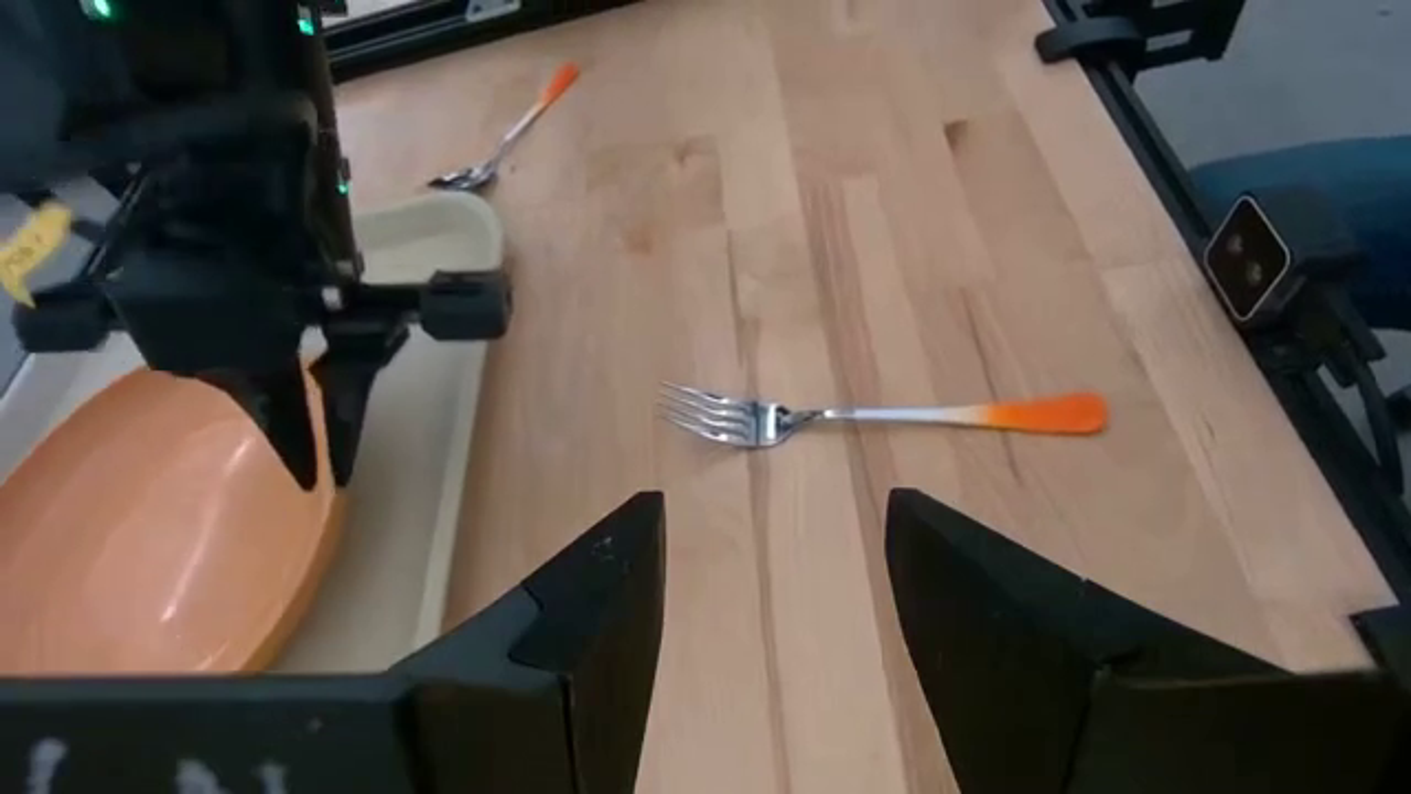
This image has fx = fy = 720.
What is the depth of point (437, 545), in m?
0.336
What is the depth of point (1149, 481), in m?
0.298
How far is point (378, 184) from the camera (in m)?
0.552
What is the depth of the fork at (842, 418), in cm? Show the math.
True span ≈ 20.8 cm
Endpoints: (662, 414), (1102, 424)
Apparent span = √((1102 - 662)² + (424 - 414)²) = 440 px
Depth = focal length · true span / apparent span = 720 · 20.8 / 440 = 34.0 cm
